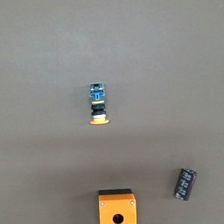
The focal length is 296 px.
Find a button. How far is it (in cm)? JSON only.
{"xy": [98, 104], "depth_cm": 57.2}
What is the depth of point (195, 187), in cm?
63.0
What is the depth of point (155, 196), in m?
0.634
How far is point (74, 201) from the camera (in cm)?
63.9
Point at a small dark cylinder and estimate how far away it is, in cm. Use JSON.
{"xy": [184, 183], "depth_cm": 60.3}
